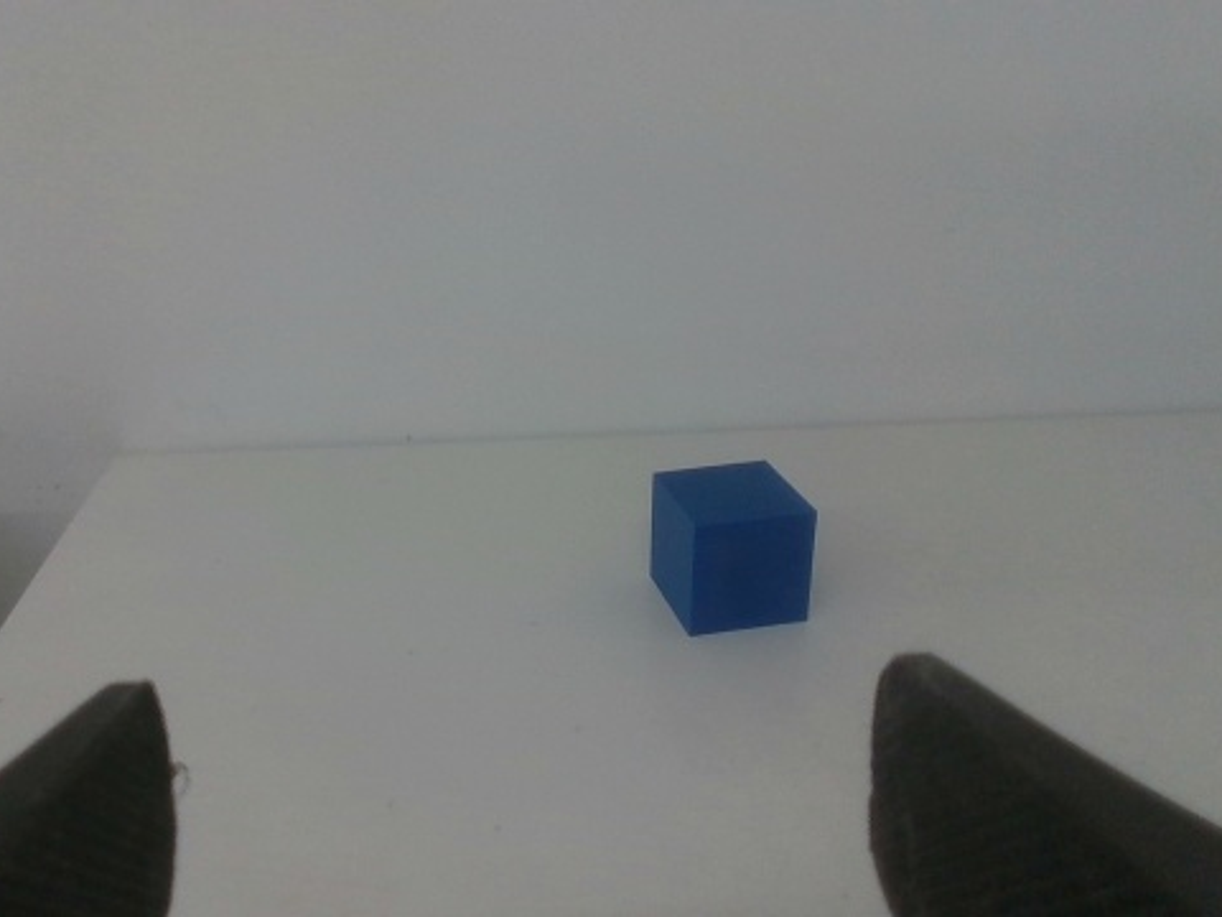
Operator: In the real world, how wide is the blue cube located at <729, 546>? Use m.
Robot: 0.068m
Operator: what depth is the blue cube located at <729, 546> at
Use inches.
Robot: 17.7in
